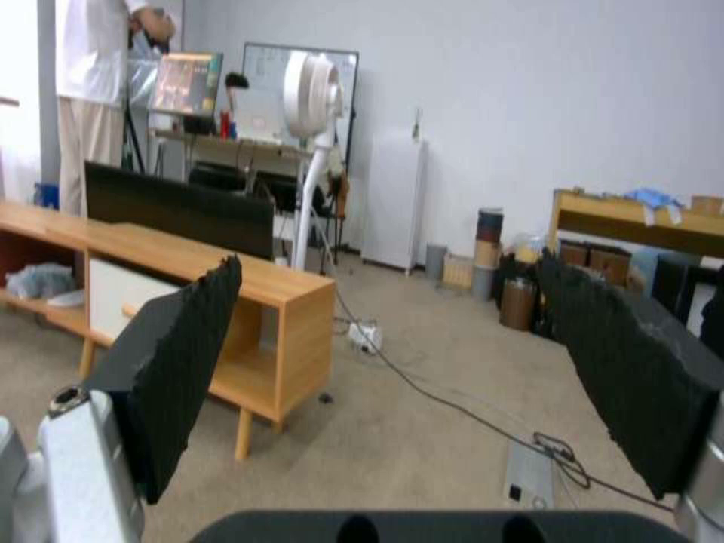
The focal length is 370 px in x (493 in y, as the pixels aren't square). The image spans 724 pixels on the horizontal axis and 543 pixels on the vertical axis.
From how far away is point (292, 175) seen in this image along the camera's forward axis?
271.4 cm

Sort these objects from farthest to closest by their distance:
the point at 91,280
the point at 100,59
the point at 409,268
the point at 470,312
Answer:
the point at 409,268 > the point at 470,312 > the point at 100,59 > the point at 91,280

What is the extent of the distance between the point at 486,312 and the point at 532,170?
51.33 inches

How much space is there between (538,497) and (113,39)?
2438 millimetres

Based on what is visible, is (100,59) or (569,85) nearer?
(100,59)

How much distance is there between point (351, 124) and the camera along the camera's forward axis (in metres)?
3.914

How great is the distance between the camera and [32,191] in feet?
9.785

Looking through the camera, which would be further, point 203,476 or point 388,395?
point 388,395

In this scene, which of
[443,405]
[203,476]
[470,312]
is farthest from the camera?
[470,312]

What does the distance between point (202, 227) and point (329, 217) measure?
6.381 feet

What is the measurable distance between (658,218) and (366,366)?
2.023 metres

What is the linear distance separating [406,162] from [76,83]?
8.496 feet

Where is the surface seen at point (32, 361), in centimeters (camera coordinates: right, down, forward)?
(-119.6, 24.8, 133.5)

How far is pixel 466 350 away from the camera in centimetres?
211.3

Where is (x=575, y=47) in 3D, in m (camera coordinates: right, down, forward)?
(1.869, -1.468, 3.209)

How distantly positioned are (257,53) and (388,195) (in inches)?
80.97

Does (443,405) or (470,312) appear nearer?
(443,405)

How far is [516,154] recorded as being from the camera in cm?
350.7

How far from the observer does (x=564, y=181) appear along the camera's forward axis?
336.3 centimetres

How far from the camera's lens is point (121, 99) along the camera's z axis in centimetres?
201.0

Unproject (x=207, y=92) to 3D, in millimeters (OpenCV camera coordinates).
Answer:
(-1104, -954, 2621)

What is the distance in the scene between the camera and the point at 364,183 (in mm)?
4157

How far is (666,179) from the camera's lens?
120.47 inches
